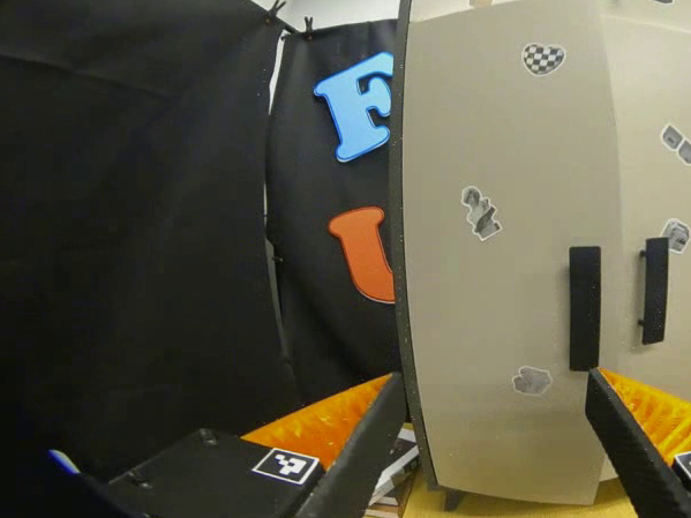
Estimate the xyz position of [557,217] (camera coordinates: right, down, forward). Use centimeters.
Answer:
(19.4, -4.2, 29.6)

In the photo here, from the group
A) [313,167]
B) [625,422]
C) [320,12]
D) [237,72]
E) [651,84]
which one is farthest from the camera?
[320,12]

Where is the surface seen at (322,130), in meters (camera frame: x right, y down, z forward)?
(-0.086, -0.400, 1.002)

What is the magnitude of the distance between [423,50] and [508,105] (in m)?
0.14

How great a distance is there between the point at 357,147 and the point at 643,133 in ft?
2.58

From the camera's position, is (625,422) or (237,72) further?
(237,72)

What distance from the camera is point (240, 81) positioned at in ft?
2.78

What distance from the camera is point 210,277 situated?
867 mm

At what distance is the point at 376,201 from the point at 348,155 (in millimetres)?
166

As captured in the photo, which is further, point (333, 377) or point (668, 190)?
point (333, 377)

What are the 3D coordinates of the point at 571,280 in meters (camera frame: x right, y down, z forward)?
(0.204, 0.028, 0.292)

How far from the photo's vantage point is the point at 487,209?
34.1 centimetres

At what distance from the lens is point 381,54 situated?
0.92 meters

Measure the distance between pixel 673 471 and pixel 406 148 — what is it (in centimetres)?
40.1

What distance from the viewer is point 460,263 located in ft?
1.22

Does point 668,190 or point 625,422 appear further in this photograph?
point 668,190

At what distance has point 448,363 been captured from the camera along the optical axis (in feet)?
1.33

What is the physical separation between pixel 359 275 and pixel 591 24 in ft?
2.81

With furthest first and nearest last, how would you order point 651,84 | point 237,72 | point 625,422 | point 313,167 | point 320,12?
point 320,12 > point 313,167 > point 237,72 > point 651,84 > point 625,422

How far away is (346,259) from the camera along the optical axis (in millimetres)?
1011

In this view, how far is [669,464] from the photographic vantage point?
0.06 meters

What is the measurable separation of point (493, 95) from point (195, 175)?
70.1 cm

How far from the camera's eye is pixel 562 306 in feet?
1.01
